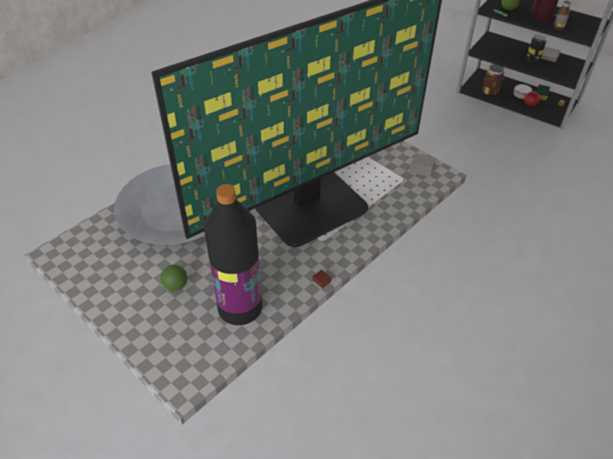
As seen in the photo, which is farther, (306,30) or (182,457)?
(182,457)

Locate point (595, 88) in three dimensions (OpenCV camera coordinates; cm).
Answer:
(150.3, -73.4, 312.7)

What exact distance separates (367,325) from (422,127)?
1.189 m

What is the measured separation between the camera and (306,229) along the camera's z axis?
1.307 metres

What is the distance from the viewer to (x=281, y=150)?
1183 mm

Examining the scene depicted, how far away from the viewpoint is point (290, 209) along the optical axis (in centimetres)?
134.7

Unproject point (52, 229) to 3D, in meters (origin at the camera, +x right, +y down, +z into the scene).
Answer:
(-1.016, 0.002, 2.407)

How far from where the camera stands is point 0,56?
3079 millimetres

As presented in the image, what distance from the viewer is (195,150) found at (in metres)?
1.056

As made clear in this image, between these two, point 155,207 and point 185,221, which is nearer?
point 185,221

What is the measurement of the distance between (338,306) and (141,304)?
3.543ft

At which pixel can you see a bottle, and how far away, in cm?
(234, 258), 100.8 cm

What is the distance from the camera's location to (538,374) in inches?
77.88

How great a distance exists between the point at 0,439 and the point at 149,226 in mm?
994

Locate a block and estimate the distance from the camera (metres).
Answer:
[322, 278], 1.211 metres

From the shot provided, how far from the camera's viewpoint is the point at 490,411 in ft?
6.189

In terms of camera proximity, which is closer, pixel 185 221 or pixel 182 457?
pixel 185 221

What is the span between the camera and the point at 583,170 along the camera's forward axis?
2.678 metres

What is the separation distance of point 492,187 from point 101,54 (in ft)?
7.227
